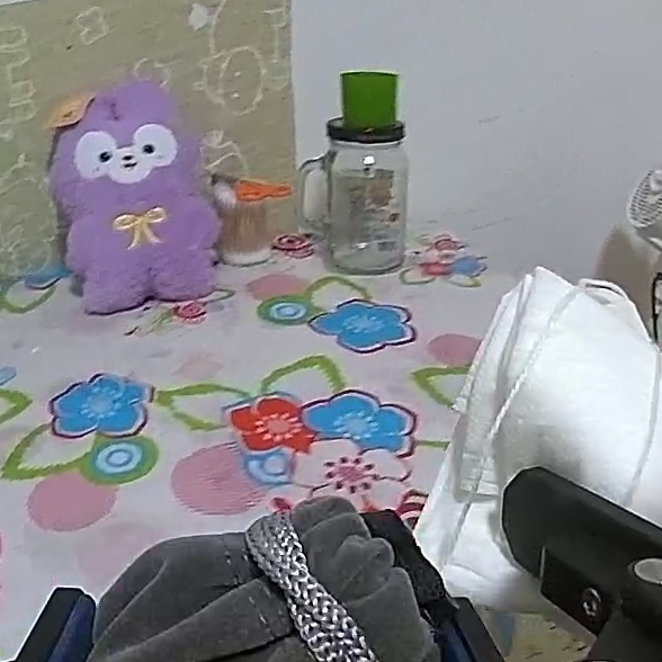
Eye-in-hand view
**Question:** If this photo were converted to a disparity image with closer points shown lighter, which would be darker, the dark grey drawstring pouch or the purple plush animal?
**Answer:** The purple plush animal.

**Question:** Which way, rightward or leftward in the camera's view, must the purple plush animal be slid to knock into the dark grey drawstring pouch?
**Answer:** Rightward.

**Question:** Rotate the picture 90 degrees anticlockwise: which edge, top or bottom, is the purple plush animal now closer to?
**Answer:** Bottom.

